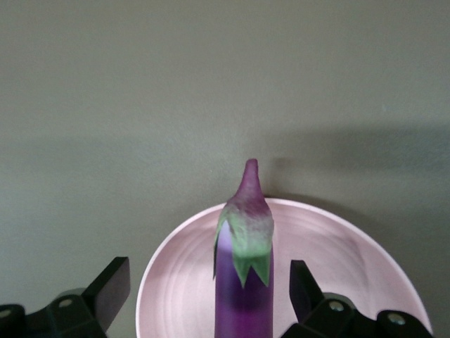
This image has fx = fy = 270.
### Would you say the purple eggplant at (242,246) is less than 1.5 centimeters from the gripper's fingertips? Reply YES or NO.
NO

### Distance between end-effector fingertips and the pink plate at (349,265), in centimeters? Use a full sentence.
From the fingertips, the distance to the pink plate at (349,265) comes to 9.8 centimeters.

